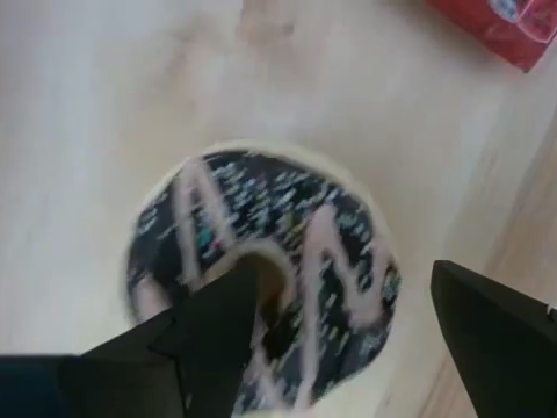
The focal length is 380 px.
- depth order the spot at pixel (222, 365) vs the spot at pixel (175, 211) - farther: the spot at pixel (175, 211)
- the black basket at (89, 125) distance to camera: not visible
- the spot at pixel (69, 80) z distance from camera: 13 cm
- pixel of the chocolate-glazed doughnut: (254, 273)
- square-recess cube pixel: not in view
